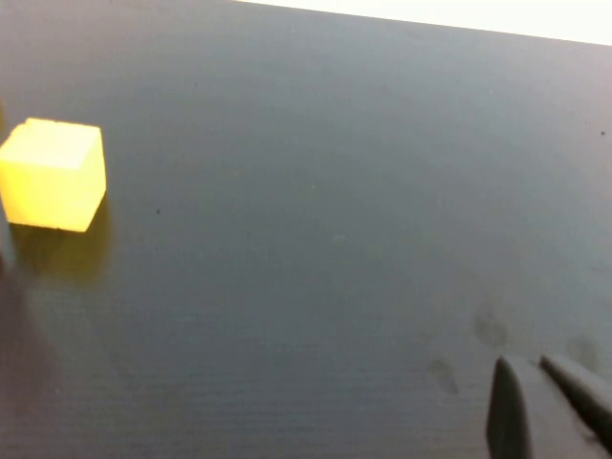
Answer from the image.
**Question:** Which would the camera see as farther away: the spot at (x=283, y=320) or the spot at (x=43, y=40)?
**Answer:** spot at (x=43, y=40)

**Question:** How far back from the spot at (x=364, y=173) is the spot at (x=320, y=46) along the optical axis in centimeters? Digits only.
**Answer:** 12.7

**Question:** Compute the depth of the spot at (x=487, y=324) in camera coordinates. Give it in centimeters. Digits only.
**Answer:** 28.3

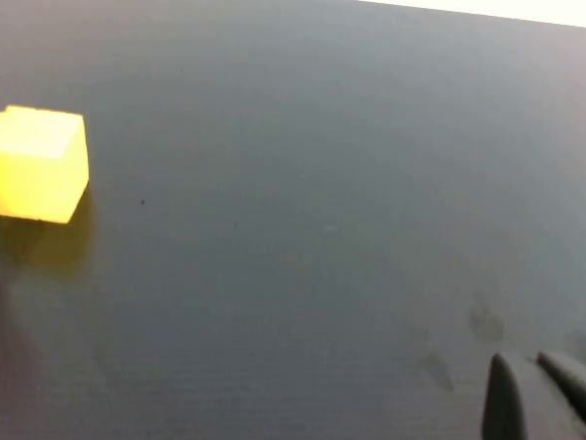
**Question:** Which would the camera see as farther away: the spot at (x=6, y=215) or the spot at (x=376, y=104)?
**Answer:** spot at (x=376, y=104)

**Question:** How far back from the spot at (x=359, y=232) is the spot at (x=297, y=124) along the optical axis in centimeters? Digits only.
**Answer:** 7.0

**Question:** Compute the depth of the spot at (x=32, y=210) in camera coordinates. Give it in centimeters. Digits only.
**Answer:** 27.8

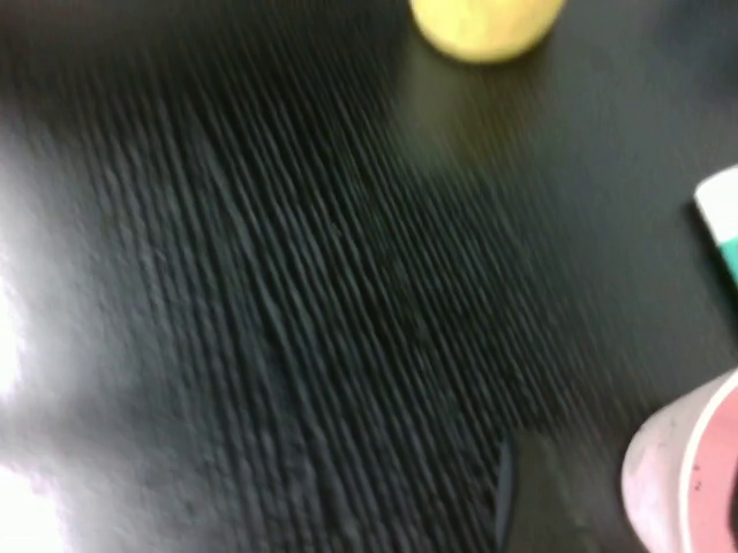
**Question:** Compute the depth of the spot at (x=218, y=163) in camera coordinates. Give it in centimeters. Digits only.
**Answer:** 28.5

